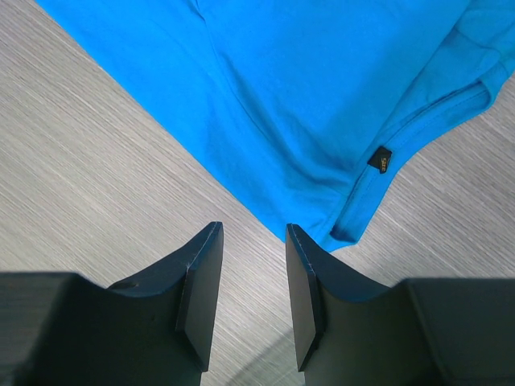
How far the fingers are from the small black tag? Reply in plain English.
The separation between the fingertips and the small black tag measures 0.141 m.

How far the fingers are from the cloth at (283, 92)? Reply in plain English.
The separation between the fingertips and the cloth measures 0.137 m.

